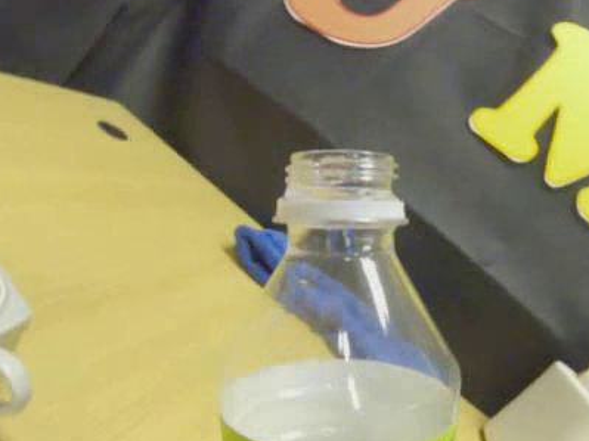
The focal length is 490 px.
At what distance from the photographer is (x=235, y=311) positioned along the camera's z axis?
471mm

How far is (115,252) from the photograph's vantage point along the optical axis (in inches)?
17.24

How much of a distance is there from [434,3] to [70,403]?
86.9cm

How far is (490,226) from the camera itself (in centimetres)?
66.0

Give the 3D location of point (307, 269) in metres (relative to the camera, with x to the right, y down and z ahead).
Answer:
(0.003, 0.013, 0.113)

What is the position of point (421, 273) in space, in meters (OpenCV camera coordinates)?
(0.190, 0.089, 0.688)

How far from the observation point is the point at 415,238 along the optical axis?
69.9 cm

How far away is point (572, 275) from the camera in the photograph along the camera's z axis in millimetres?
599

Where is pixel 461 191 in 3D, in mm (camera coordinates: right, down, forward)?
(250, -55, 686)

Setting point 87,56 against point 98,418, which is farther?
point 87,56

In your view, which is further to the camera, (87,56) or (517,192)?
(87,56)

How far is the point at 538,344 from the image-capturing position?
1.968 feet

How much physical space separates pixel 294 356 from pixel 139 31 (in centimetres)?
109.2

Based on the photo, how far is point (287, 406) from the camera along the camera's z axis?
96 mm

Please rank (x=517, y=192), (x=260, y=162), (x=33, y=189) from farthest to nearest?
(x=260, y=162) → (x=517, y=192) → (x=33, y=189)

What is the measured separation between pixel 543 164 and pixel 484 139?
4.03 inches

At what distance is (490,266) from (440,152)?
21.5 centimetres

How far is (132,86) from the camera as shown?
963 mm

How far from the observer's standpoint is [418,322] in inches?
4.24

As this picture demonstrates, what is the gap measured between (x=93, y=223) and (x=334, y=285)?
41.7 centimetres

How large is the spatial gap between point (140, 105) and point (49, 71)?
0.279m

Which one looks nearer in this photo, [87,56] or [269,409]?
[269,409]

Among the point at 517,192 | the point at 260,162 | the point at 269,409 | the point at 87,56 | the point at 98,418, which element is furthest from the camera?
the point at 87,56
